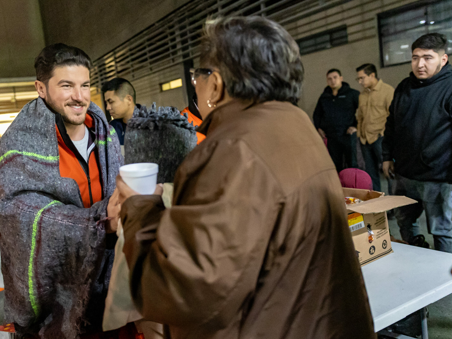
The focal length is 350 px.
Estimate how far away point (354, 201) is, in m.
1.900
